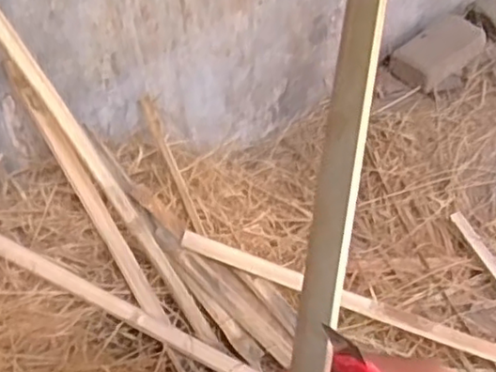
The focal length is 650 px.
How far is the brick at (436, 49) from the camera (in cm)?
140.9
